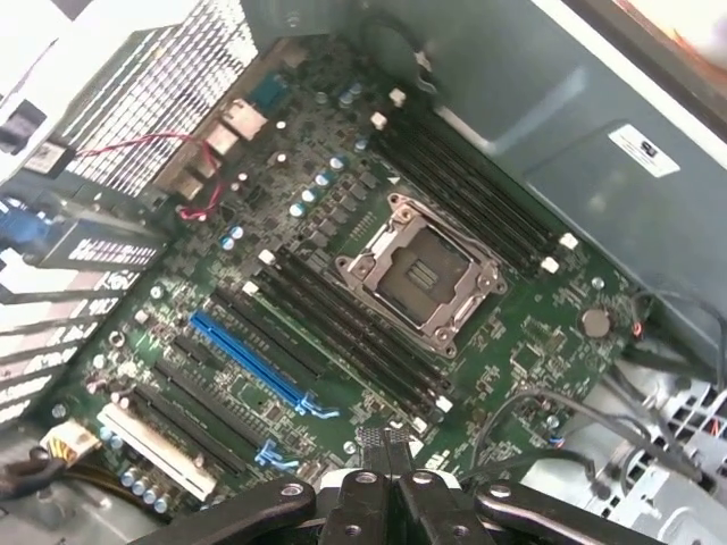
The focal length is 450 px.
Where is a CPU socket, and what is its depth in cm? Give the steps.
Pixel: (420, 273)
Edges: (373, 237), (474, 311)
Size in the image = √((474 − 373)² + (311 − 237)²) = 125 px
Actual size ≈ 8.4 cm
Depth = focal length × actual size ÷ size in the image = 450 × 8.4 ÷ 125 = 30.2 cm
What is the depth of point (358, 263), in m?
0.299
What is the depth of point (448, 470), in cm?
30.5
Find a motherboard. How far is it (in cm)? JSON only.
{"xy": [372, 281], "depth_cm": 29.7}
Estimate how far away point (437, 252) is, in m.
0.305
